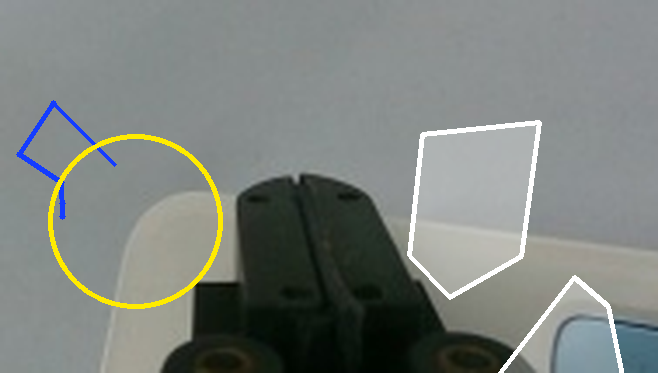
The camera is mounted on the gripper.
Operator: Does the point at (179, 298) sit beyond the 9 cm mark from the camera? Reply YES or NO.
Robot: YES
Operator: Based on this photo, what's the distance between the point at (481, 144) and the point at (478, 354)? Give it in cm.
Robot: Approximately 7.1 cm
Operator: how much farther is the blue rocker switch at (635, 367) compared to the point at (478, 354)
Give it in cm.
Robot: Approximately 2.6 cm
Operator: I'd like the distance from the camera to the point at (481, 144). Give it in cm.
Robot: Approximately 14.1 cm
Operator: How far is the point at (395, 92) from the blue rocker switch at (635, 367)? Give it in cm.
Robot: Approximately 6.6 cm
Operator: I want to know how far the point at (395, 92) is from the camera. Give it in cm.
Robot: Approximately 14.6 cm
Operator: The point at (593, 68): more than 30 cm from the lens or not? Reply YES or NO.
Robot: NO
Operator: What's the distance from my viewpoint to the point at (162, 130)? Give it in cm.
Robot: Approximately 15.4 cm
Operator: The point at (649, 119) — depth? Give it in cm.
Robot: Approximately 13.6 cm
